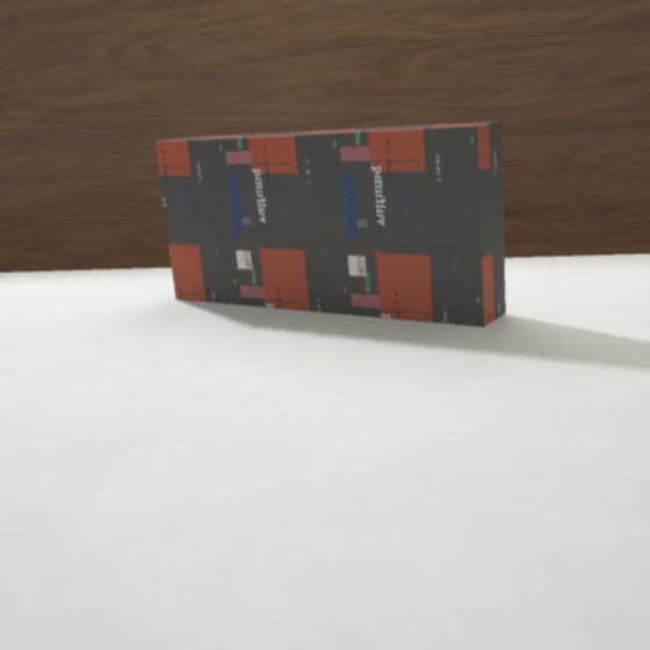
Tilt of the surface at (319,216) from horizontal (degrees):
90
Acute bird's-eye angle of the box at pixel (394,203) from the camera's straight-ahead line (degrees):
55
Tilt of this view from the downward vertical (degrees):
75
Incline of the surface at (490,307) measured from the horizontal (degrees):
90
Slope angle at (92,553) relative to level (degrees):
0
